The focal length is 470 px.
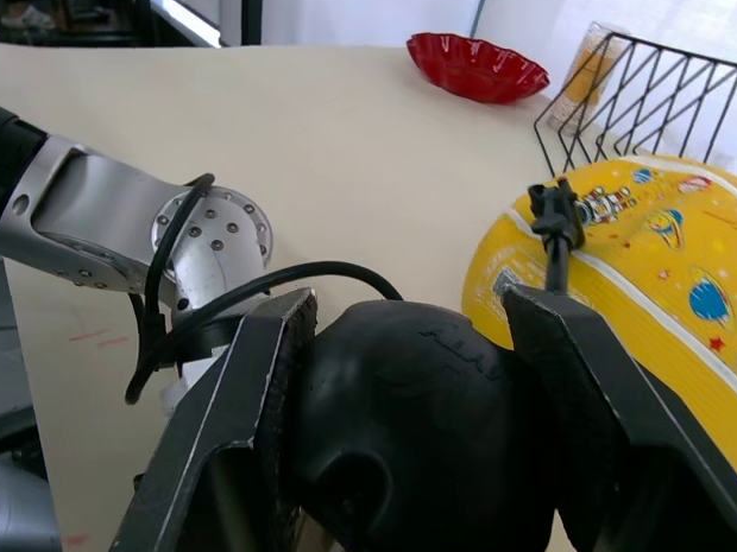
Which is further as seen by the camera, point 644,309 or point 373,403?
point 644,309

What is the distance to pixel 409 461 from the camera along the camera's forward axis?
0.211 feet

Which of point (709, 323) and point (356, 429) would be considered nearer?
point (356, 429)

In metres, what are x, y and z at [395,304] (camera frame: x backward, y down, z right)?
(-0.082, 0.005, 0.005)

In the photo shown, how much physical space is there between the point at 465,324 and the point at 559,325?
0.053 feet

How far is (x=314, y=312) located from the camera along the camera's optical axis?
98mm

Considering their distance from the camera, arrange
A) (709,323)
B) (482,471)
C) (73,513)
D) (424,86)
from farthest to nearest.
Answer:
(424,86) > (73,513) > (709,323) > (482,471)

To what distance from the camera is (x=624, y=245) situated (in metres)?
0.20

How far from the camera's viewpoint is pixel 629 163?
235 mm

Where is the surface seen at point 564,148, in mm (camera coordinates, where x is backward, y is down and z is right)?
(-664, -182, 280)

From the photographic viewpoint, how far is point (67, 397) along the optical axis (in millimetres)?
265

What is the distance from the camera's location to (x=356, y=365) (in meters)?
0.07

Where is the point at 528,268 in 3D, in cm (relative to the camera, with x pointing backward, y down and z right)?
(-22.2, -0.3, 7.6)

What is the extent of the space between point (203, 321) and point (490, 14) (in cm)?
111.0

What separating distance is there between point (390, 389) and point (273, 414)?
0.02 m

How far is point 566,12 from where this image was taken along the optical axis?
0.90 metres

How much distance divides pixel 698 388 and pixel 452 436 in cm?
16.2

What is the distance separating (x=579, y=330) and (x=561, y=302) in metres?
0.01

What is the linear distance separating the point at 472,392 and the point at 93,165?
219 mm

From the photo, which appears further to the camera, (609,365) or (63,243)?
(63,243)

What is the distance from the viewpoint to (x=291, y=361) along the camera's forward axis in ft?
0.25

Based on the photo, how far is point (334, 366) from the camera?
73 mm

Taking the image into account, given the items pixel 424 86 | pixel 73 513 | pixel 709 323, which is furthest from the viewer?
pixel 424 86
